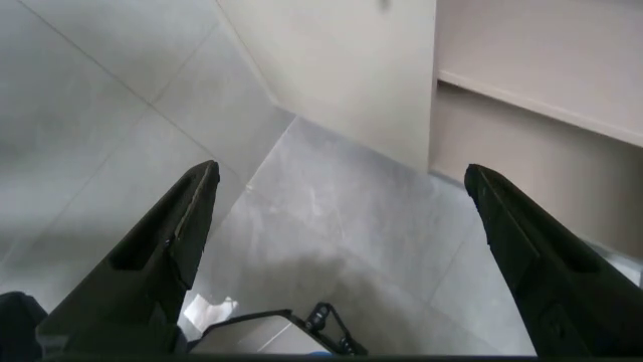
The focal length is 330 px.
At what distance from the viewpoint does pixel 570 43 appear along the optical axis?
393 millimetres

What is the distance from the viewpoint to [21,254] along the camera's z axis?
533mm

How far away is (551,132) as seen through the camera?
604 millimetres

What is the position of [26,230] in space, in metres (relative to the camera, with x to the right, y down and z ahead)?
(-0.470, 0.082, 0.521)

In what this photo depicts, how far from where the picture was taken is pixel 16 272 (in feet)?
1.77

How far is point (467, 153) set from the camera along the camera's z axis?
0.64 m

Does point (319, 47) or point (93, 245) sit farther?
point (93, 245)

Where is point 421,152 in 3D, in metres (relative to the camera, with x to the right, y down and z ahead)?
(0.151, -0.041, 0.496)

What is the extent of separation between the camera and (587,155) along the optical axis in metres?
0.57

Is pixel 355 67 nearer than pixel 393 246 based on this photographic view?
Yes

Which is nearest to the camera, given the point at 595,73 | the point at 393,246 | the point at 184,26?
the point at 595,73

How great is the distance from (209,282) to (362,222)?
0.43 meters

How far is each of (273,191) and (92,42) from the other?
524 mm

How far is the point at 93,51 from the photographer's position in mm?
459

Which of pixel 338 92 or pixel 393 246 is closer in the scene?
pixel 338 92

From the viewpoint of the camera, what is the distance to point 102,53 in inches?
18.47

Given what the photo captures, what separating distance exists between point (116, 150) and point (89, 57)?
161 millimetres

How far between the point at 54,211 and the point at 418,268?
69.2 cm

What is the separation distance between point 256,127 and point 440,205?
18.72 inches

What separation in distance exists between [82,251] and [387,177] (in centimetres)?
65.4

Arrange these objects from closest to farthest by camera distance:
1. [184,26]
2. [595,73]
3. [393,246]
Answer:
[595,73] < [184,26] < [393,246]

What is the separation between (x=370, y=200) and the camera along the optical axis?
0.80 meters

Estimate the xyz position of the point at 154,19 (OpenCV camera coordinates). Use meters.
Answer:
(-0.251, -0.241, 0.493)
